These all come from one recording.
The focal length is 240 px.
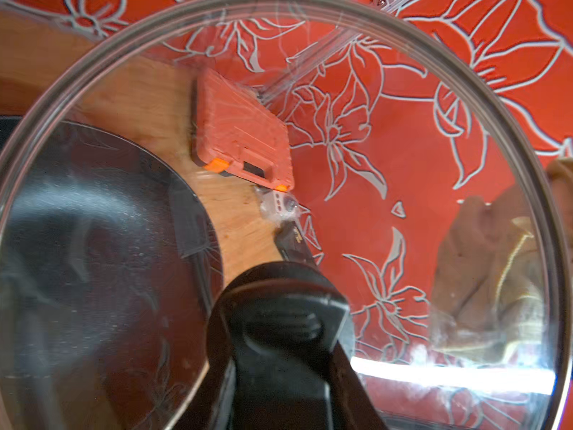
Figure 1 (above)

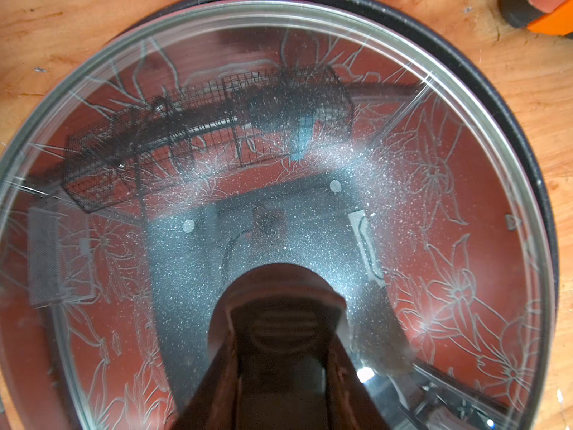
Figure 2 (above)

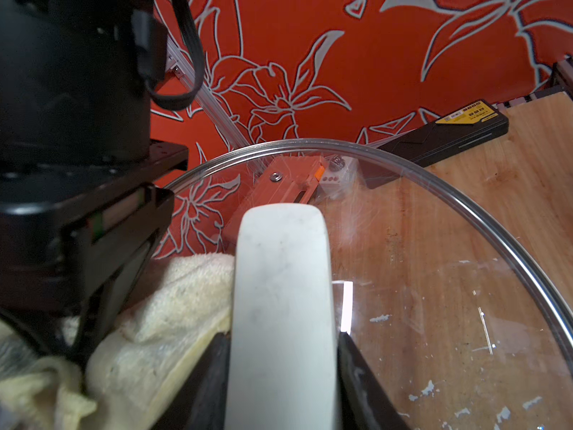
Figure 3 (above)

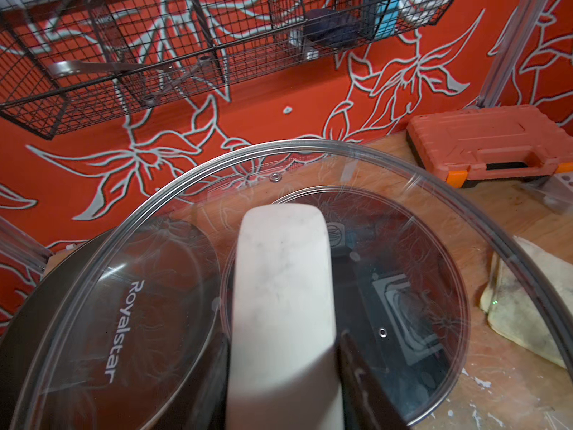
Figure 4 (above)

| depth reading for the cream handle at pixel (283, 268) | 9.6 cm |
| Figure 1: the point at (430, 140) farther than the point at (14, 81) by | 28.4 cm |
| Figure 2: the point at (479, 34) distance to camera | 21.7 cm |
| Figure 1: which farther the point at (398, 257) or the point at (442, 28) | The point at (398, 257) |
